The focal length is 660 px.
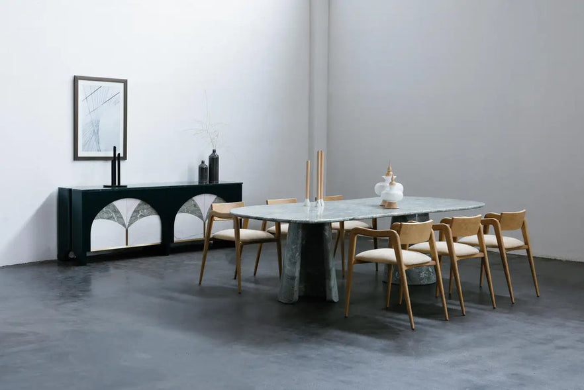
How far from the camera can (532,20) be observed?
755 cm

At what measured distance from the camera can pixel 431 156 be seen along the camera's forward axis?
852 cm

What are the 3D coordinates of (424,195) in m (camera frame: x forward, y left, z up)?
(8.58, -1.71, -0.01)

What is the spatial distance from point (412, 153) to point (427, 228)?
402 cm

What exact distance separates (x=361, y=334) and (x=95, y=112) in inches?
171

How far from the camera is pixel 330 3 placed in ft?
31.6

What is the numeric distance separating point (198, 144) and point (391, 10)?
10.3ft

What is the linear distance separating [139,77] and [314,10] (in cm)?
305

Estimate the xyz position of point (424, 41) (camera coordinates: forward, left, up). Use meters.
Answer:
(8.52, -1.71, 1.98)

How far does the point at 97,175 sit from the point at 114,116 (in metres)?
0.69

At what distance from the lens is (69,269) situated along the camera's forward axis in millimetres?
6621

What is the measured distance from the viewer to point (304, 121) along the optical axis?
962 cm

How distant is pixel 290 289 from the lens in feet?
17.2

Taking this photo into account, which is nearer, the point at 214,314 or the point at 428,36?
the point at 214,314

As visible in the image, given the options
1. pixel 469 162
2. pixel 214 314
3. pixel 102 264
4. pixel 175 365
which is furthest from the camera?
pixel 469 162

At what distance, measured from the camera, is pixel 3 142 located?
6730 mm

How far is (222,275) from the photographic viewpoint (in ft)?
20.9

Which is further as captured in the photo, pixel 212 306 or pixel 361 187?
pixel 361 187

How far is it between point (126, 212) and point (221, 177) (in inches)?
69.8

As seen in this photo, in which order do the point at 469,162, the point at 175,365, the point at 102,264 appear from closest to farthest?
the point at 175,365, the point at 102,264, the point at 469,162

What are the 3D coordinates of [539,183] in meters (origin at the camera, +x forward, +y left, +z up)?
(7.57, -2.84, 0.14)

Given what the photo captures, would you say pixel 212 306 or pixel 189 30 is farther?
pixel 189 30

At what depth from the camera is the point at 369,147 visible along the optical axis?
920 cm
